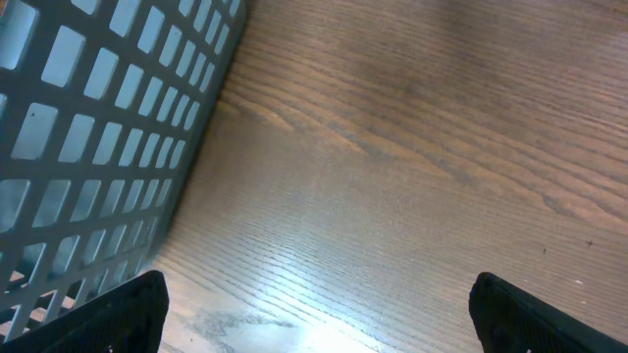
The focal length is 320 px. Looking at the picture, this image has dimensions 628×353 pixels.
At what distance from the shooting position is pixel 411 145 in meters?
0.31

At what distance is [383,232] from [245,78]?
211 mm

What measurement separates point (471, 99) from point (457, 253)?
0.481ft

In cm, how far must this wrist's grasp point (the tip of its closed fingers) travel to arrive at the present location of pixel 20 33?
15.0

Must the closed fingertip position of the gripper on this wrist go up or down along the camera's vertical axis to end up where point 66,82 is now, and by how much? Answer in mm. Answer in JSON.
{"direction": "up", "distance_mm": 78}

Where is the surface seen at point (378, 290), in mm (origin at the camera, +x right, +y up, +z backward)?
(60, -109, -306)

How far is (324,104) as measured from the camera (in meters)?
0.32

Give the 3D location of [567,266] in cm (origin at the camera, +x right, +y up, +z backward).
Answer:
(22.7, -8.0, -28.4)

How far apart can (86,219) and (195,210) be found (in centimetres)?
13.9

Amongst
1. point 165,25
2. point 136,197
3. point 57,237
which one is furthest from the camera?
point 136,197

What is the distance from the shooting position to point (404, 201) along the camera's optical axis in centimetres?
30.7

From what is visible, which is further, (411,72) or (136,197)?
(411,72)

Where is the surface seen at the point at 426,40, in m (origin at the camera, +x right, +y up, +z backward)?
(0.108, 0.134, -0.310)

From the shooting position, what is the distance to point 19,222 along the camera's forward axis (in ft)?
0.50

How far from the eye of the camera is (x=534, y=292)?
0.942 feet

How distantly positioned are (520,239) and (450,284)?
76 mm

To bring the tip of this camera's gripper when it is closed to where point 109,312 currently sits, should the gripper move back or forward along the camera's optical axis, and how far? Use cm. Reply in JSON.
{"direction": "back", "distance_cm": 2.1}

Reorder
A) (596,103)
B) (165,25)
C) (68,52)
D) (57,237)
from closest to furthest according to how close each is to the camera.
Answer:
(68,52), (57,237), (165,25), (596,103)

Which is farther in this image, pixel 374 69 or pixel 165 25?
pixel 374 69

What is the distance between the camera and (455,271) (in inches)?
11.71

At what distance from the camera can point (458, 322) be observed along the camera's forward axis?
0.968ft

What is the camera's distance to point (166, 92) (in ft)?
0.75

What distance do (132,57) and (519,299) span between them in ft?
0.70

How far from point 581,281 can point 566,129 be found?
0.14 metres

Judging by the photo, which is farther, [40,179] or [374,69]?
[374,69]

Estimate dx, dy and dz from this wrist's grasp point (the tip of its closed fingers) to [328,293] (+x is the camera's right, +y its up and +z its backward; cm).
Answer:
(1.3, -8.0, -21.7)

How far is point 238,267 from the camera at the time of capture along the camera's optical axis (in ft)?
1.07
